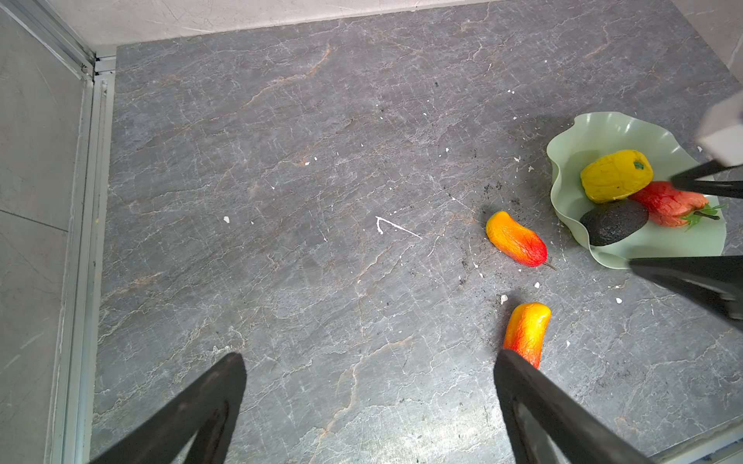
in camera coordinates (x forward, y left, z up), what is the position of the black avocado? use centimeters.

[34.5, -32.5, 0.4]

